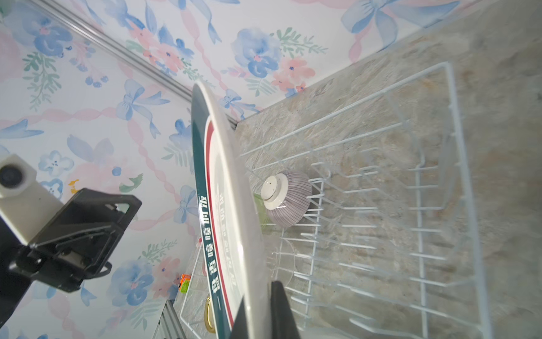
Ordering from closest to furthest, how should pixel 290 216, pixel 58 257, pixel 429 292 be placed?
pixel 58 257 < pixel 429 292 < pixel 290 216

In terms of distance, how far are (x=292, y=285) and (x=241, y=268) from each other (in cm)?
34.5

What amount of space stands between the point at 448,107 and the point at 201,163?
330 millimetres

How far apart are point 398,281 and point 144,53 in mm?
904

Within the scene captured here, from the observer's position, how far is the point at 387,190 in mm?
311

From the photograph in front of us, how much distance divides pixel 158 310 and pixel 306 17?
3.206 feet

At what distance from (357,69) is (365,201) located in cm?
28.1

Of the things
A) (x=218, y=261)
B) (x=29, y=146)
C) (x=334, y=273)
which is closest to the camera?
(x=218, y=261)

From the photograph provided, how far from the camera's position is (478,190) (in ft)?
0.779

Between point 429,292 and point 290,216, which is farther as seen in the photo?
point 290,216

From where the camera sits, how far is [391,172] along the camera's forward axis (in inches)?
12.59

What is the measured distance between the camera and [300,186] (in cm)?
37.8

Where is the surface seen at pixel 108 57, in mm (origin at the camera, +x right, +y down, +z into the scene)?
(-560, -361, 704)

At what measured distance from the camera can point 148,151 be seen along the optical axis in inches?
29.92

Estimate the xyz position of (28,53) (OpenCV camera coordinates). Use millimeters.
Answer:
(-707, -318, 586)

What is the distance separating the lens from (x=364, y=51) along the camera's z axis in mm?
470

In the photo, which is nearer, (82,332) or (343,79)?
(343,79)

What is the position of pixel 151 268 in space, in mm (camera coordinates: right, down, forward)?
(-439, 339, 743)

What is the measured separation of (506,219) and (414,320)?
13.3cm

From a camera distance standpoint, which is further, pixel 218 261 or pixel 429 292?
pixel 429 292

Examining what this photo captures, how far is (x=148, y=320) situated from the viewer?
72.8 centimetres

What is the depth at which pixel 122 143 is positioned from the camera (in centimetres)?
71.2

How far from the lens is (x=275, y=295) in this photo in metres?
0.081
